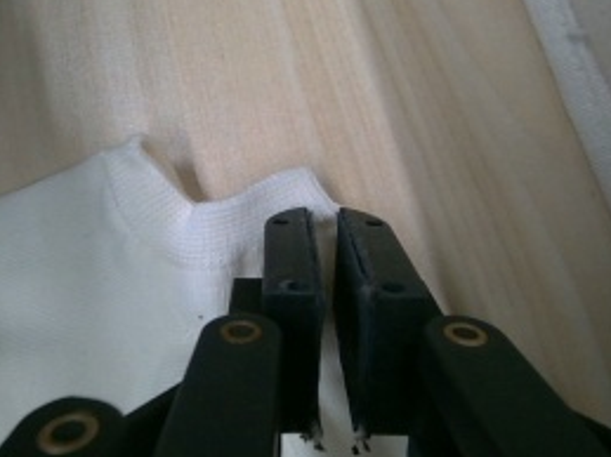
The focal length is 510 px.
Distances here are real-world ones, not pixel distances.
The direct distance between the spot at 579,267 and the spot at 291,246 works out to 6.7 centimetres.
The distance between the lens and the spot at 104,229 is 12.2 centimetres.
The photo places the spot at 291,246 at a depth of 8.4 centimetres.
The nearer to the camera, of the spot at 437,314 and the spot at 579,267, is the spot at 437,314.
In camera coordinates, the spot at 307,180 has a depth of 11.5 centimetres.
